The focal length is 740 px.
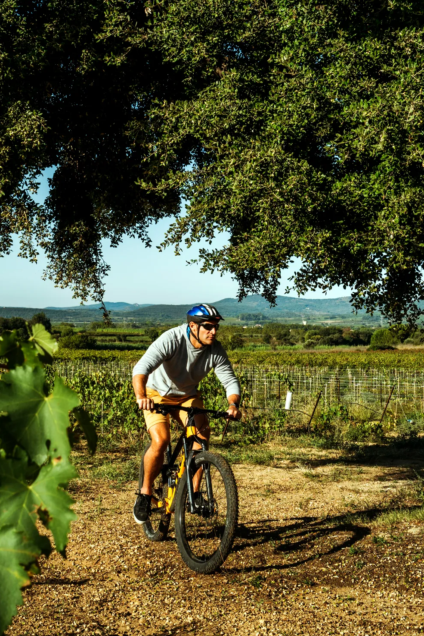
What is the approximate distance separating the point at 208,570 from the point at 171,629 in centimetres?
90

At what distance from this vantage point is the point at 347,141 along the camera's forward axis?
645 centimetres

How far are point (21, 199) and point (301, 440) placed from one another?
7554mm

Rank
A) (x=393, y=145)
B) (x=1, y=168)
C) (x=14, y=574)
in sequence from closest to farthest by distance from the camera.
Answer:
(x=14, y=574), (x=393, y=145), (x=1, y=168)

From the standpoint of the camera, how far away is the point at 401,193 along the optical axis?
20.0 ft

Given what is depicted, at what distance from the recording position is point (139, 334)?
180 ft

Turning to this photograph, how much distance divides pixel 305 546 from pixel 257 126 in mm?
3944

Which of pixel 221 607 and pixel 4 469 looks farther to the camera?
pixel 221 607

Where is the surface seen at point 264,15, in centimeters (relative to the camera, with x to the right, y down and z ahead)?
(55, -313, 745)

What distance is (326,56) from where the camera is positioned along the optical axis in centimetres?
682

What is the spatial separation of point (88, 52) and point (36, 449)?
25.3 feet

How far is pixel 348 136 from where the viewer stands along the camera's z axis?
6386mm

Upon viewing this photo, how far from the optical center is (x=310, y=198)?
673 centimetres

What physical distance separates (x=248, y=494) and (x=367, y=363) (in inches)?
939

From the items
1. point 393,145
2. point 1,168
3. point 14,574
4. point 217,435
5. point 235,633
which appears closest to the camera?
point 14,574

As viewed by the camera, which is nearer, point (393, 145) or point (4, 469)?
point (4, 469)

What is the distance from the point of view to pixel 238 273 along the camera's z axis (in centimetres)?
825

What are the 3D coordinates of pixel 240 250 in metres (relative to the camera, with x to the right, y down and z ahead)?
(0.27, -0.66, 7.15)

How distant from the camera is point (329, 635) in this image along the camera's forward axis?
4.65 meters

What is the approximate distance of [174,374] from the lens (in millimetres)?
5918

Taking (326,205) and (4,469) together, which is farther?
(326,205)

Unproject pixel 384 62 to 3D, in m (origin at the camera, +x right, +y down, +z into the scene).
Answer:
(1.52, -2.26, 6.47)

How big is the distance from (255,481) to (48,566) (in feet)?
13.6
